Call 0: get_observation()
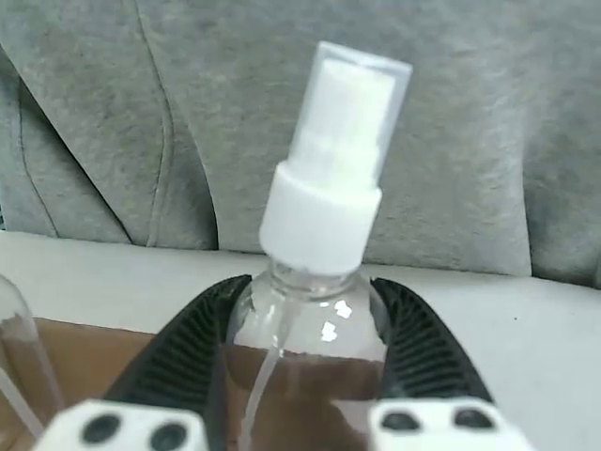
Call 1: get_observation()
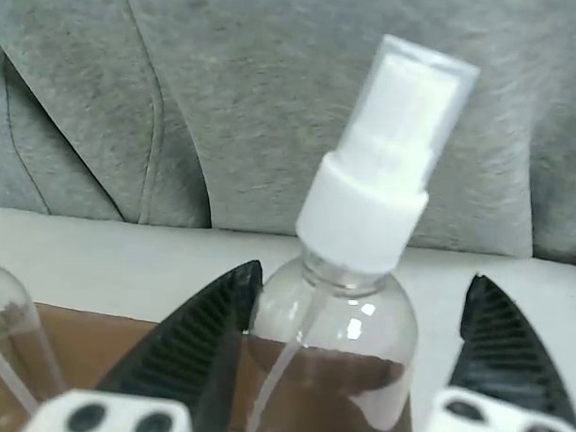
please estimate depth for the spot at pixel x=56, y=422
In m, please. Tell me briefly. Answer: Its depth is about 0.069 metres.
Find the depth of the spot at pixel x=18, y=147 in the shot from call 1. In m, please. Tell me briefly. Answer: The depth is 0.265 metres.
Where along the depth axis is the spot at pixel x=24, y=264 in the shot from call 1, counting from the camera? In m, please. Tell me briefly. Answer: Approximately 0.254 metres.
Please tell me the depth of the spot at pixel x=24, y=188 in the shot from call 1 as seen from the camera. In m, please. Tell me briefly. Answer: Around 0.289 metres.
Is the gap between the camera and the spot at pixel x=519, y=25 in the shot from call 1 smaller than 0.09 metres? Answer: no
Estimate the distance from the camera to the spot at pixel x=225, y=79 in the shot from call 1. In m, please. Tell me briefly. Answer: Looks like 0.170 metres.
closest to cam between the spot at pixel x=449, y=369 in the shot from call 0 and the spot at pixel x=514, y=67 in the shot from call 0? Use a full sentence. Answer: The spot at pixel x=449, y=369 in the shot from call 0 is nearer.
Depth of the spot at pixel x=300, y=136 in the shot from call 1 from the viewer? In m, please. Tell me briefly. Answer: I'd estimate 0.186 metres.
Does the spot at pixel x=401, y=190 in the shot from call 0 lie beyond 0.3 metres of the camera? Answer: no
